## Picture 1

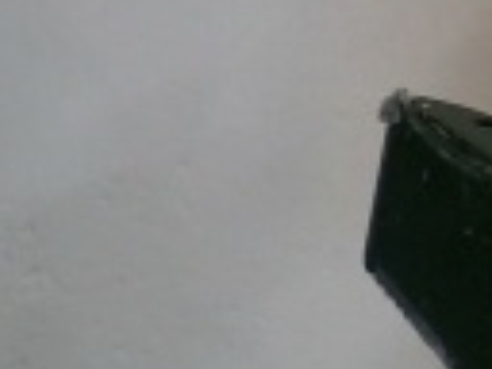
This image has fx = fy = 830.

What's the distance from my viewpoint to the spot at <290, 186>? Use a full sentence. In this image, the depth of the spot at <290, 186> is roughly 0.188 m.
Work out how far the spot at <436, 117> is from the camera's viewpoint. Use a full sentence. The camera is separated from the spot at <436, 117> by 0.103 m.
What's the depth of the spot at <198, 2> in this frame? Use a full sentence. The scene depth at the spot at <198, 2> is 0.203 m.
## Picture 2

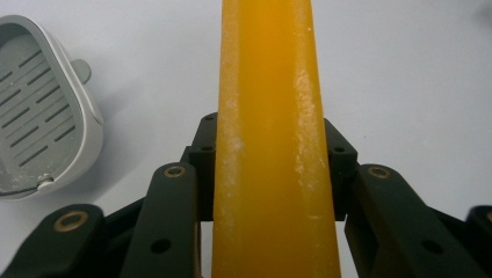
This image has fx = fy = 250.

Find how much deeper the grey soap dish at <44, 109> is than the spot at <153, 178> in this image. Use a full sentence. The additional distance from the camera to the grey soap dish at <44, 109>, beyond the spot at <153, 178>, is 0.103 m.
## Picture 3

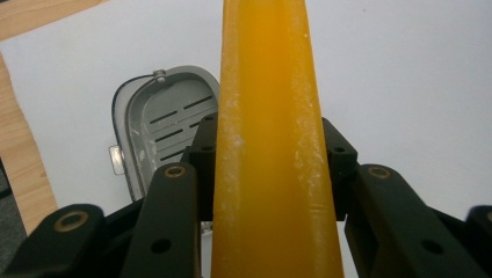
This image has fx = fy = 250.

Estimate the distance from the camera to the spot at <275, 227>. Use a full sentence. As far as I can tell, the spot at <275, 227> is 0.067 m from the camera.
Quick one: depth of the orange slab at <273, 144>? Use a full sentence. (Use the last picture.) The estimated depth of the orange slab at <273, 144> from the camera is 0.074 m.
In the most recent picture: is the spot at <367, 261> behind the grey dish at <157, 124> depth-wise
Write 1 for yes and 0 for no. 0
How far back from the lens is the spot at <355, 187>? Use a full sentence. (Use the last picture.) The depth of the spot at <355, 187> is 0.077 m.
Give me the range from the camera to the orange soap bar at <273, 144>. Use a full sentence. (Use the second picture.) The orange soap bar at <273, 144> lies at roughly 0.074 m from the camera.
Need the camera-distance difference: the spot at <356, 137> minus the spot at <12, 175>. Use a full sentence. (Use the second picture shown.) The range offset of the spot at <356, 137> beyond the spot at <12, 175> is 0.051 m.
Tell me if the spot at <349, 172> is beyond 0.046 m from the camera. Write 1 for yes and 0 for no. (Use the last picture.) 1
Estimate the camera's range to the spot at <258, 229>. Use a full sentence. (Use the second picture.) The camera is separated from the spot at <258, 229> by 0.067 m.
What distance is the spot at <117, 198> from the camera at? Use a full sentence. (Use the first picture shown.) The spot at <117, 198> lies at roughly 0.173 m from the camera.
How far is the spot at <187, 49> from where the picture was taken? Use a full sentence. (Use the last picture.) In camera coordinates, the spot at <187, 49> has a depth of 0.252 m.
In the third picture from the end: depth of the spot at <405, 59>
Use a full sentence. Looking through the camera, the spot at <405, 59> is about 0.214 m away.
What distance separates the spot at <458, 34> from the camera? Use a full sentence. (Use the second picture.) In camera coordinates, the spot at <458, 34> has a depth of 0.258 m.
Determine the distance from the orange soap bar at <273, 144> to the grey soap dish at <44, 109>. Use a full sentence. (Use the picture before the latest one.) distance from the orange soap bar at <273, 144> to the grey soap dish at <44, 109> is roughly 0.183 m
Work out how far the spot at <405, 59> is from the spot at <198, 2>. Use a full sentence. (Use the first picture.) Taking depth into account, the spot at <405, 59> and the spot at <198, 2> are 0.051 m apart.
